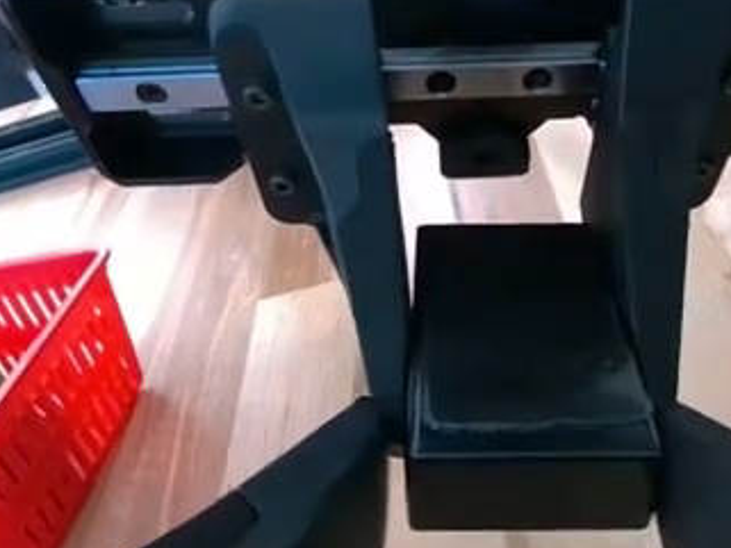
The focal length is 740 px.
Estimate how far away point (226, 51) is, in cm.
12.9
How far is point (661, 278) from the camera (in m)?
0.117
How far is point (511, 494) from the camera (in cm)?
10.0
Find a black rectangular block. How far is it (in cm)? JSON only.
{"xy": [529, 378], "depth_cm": 10.7}
